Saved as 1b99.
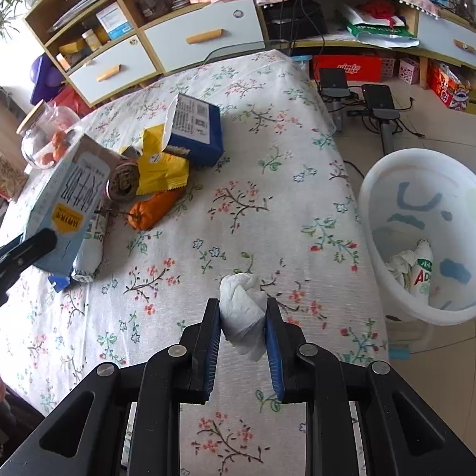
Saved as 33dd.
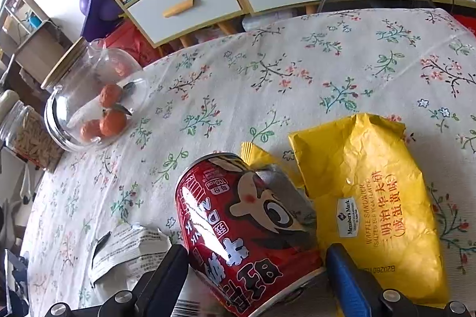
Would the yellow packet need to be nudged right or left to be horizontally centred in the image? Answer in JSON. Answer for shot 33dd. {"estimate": "left"}
